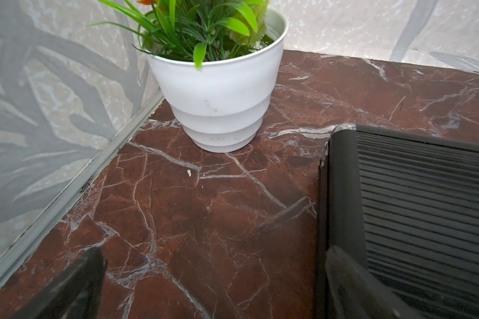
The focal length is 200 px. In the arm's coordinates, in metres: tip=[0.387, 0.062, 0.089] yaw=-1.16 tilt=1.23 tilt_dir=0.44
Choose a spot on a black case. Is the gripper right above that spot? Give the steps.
Black case: pixel (418, 197)
Spot straight below the gripper: (231, 293)
Gap right in the image ~ 0.116 m
Gap up in the image ~ 0.033 m
Image right, in the arm's axes = (cos(yaw), sin(yaw)) = (cos(-1.16), sin(-1.16)) = (0.399, -0.917)
Image up, in the arm's axes = (-sin(yaw), cos(yaw)) = (0.917, 0.399)
Move = gap right * image right + gap up * image up = 0.116 * (0.399, -0.917) + 0.033 * (0.917, 0.399) = (0.077, -0.093) m
New position = tip + move = (0.387, 0.062) + (0.077, -0.093) = (0.464, -0.031) m
Distance to move = sqrt(0.077**2 + (-0.093)**2) = 0.121 m
Lined up (within 0.02 m)? 0.121 >= 0.02, so no
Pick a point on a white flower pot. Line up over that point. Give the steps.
White flower pot: pixel (218, 96)
Spot straight below the gripper: (231, 293)
Gap right in the image ~ -0.004 m
Gap up in the image ~ 0.104 m
Image right, in the arm's axes = (cos(yaw), sin(yaw)) = (cos(-1.16), sin(-1.16)) = (0.399, -0.917)
Image up, in the arm's axes = (-sin(yaw), cos(yaw)) = (0.917, 0.399)
Move = gap right * image right + gap up * image up = -0.004 * (0.399, -0.917) + 0.104 * (0.917, 0.399) = (0.094, 0.045) m
New position = tip + move = (0.387, 0.062) + (0.094, 0.045) = (0.481, 0.107) m
Distance to move = sqrt(0.094**2 + 0.045**2) = 0.104 m
Lined up already (within 0.02 m)? 0.104 >= 0.02, so no
